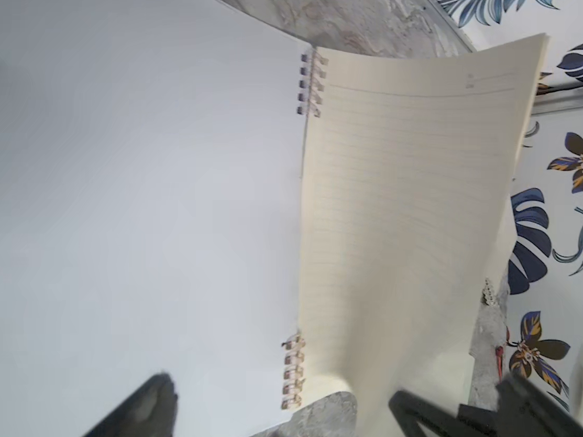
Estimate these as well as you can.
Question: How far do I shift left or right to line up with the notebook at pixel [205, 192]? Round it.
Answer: Left by 0.08 m.

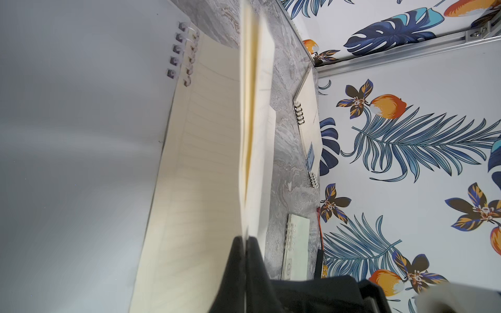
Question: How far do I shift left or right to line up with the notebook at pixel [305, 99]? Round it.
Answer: Right by 0.14 m.

